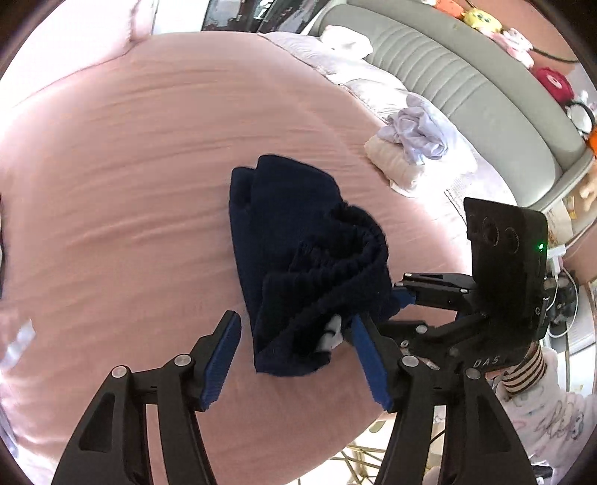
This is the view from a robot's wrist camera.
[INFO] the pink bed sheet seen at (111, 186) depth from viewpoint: 7 inches.
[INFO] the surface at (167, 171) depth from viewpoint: 8 inches.
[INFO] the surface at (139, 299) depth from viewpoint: 6 inches.
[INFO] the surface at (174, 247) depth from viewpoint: 7 inches.
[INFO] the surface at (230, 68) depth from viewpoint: 15 inches.
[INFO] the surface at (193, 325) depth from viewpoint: 6 inches.
